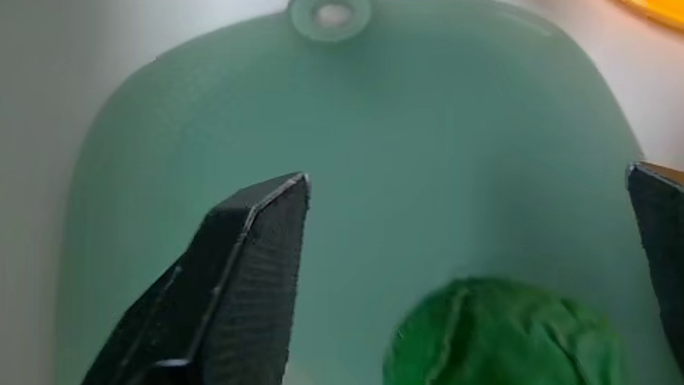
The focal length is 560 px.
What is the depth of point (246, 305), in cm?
6.9
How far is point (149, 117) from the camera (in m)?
0.209
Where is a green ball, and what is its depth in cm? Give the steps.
Position in the image: (506, 368)
Opposite edges: (382, 373), (622, 373)
Size in the image = 622 - 382 = 240 px
True size ≈ 6.2 cm
Depth = focal length × true size / size in the image = 560 × 6.2 / 240 = 14.5 cm
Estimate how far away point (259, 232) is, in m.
0.076
